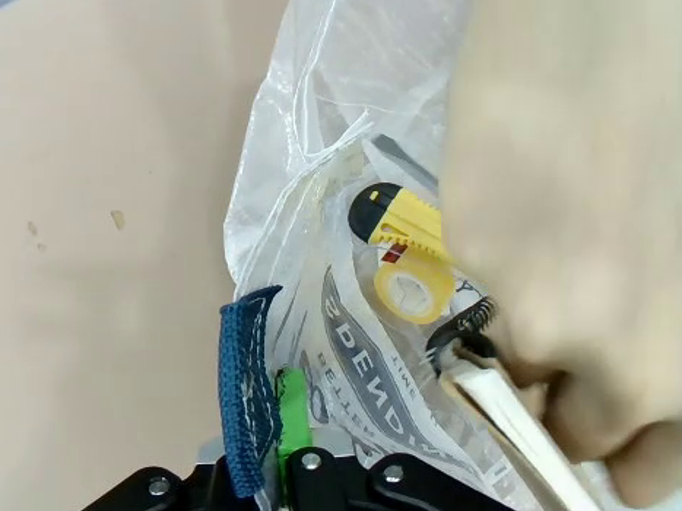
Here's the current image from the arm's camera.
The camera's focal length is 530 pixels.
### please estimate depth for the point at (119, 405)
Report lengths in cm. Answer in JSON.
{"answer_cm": 31.0}

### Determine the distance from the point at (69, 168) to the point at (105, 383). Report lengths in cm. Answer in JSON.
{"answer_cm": 14.2}

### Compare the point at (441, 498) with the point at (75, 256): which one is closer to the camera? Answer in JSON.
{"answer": "point at (441, 498)"}

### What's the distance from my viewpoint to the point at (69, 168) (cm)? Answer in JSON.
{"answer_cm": 31.1}

